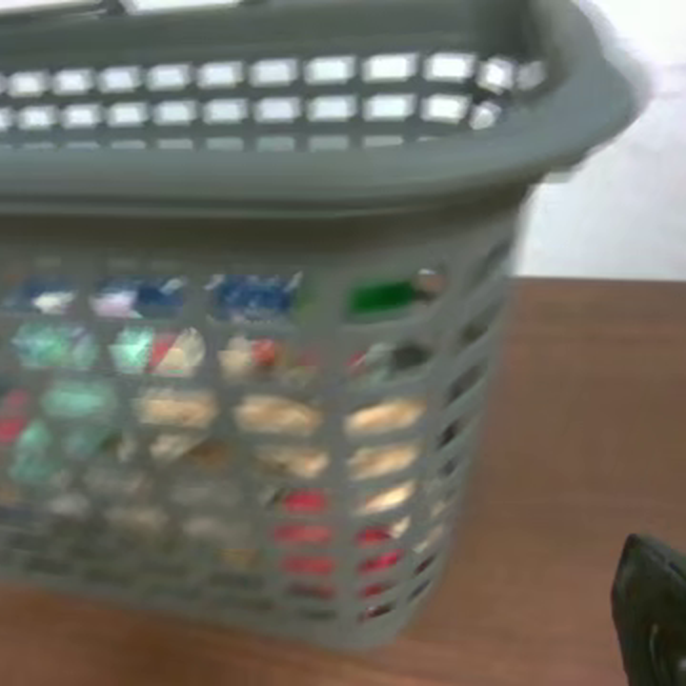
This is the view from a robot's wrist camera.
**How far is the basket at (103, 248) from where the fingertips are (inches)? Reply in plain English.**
Estimated at 3.9 in.

